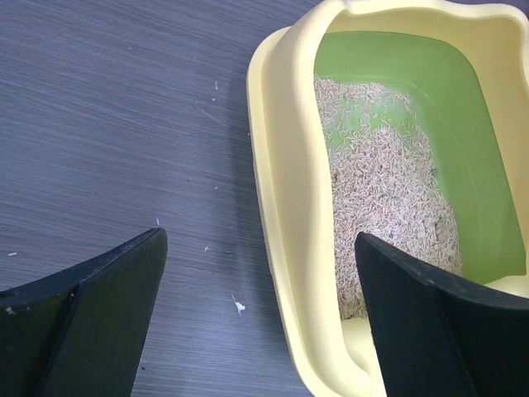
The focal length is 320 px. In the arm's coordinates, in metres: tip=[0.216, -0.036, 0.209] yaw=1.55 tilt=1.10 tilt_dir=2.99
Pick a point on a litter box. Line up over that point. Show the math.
Litter box: at (458, 57)
Spot straight below the gripper: (214, 252)
Gap right in the image ≈ 0.243 m
Gap up in the image ≈ 0.211 m
Image right, in the arm's axes = (cos(yaw), sin(yaw)) = (cos(1.55), sin(1.55)) = (0.021, 1.000)
Image up, in the arm's axes = (-sin(yaw), cos(yaw)) = (-1.000, 0.021)
Move = gap right × image right + gap up × image up = 0.243 × (0.021, 1.000) + 0.211 × (-1.000, 0.021) = (-0.206, 0.247) m
New position = tip + move = (0.216, -0.036) + (-0.206, 0.247) = (0.010, 0.211) m
Length of the move = √((-0.206)² + 0.247²) = 0.322 m
Lined up before the move (within 0.02 m)? 0.322 ≥ 0.02, so no
